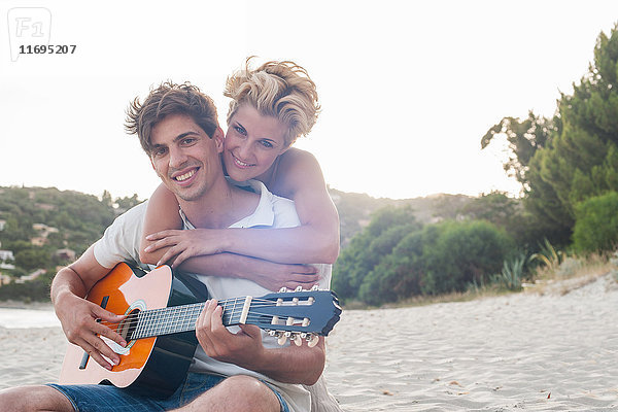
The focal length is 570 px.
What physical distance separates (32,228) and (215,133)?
2888 centimetres

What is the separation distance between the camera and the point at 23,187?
33.5 m

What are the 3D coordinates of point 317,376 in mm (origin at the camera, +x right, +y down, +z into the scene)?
(31, 596, 1995)

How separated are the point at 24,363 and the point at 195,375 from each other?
4882 millimetres

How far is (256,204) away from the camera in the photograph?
2.52m

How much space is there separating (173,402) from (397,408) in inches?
80.5

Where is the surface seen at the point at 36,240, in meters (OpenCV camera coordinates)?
(-12.60, 1.60, 26.41)

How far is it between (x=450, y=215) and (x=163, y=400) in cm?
2669

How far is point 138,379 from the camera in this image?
2066 millimetres

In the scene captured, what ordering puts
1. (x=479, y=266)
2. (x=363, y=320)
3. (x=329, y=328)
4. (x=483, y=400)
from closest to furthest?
(x=329, y=328) → (x=483, y=400) → (x=363, y=320) → (x=479, y=266)

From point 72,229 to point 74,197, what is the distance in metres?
3.29

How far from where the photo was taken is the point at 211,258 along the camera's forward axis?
2244 millimetres

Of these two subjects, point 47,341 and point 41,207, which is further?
point 41,207

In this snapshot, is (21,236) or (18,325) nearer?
(18,325)

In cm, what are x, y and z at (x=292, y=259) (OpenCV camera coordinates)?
(-7, 21, 225)

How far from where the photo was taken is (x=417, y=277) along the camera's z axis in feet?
55.6

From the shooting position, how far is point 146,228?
2.46 m

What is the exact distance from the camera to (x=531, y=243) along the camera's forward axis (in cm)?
1864

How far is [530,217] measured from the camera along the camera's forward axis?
19641 millimetres

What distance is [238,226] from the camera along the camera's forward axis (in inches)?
97.3

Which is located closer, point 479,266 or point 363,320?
point 363,320

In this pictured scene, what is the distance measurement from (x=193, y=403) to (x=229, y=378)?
139 millimetres

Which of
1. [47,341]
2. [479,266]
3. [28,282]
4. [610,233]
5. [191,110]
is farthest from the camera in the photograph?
[28,282]
